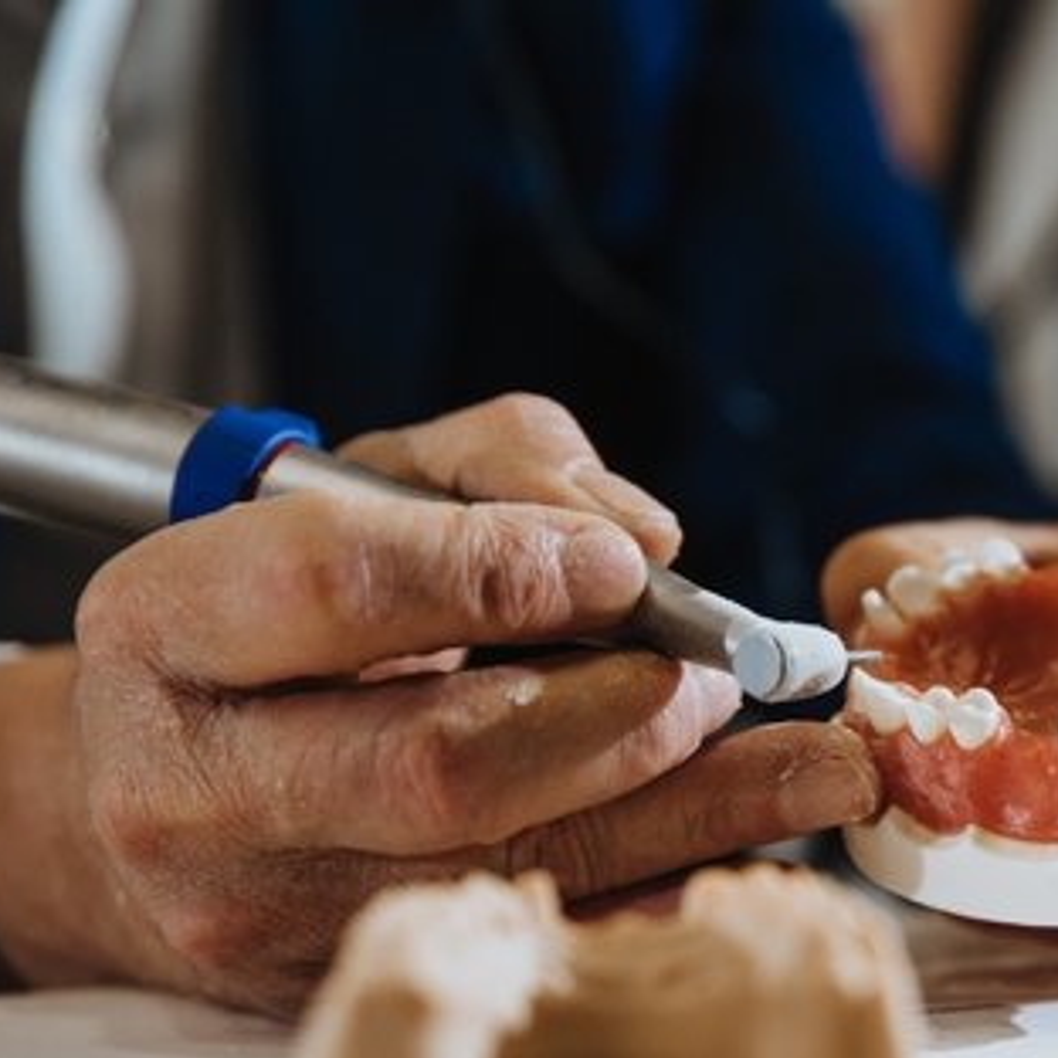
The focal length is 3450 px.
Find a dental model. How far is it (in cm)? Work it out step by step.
Pixel: (612, 1035)
Opposite edges: (300, 1056), (917, 1015)
Size in pixels = √((917 − 300)² + (1056 − 1015)²) = 618 px
Physical size ≈ 6.3 cm
Depth = focal length × physical size ÷ size in pixels = 3450 × 6.3 ÷ 618 = 35.2 cm
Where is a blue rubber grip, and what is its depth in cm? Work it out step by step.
Pixel: (232, 456)
Opposite edges: (167, 503), (303, 415)
Size in pixels = √((303 − 167)² + (503 − 415)²) = 162 px
Physical size ≈ 2.1 cm
Depth = focal length × physical size ÷ size in pixels = 3450 × 2.1 ÷ 162 = 44.7 cm
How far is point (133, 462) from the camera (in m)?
0.453
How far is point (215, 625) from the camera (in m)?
0.421
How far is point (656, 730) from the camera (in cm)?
43.2
